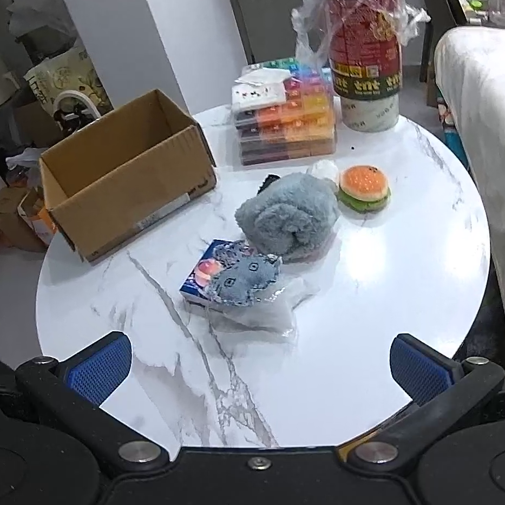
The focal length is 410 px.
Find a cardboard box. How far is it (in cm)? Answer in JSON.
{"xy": [144, 160], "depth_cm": 44.0}
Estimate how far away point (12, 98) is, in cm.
164.4
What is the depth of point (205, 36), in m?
1.394
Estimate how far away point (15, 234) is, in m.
1.563
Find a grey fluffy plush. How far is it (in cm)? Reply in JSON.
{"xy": [288, 219], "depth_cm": 36.9}
